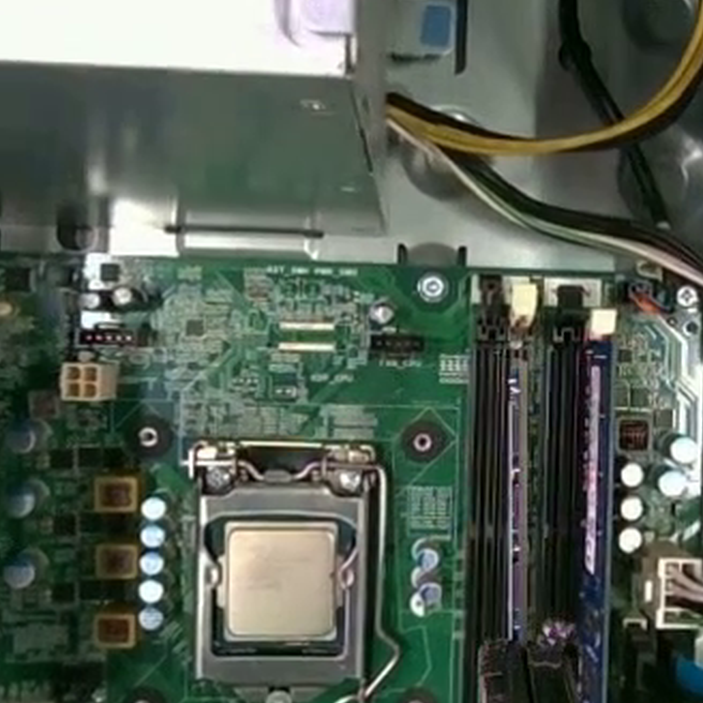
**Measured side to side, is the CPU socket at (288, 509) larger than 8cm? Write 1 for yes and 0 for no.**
0

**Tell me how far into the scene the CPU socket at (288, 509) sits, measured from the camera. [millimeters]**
229mm

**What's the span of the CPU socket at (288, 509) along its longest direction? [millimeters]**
66mm

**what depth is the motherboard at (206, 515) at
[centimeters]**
22.7cm

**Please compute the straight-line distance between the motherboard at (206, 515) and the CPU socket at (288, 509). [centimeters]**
2.2cm

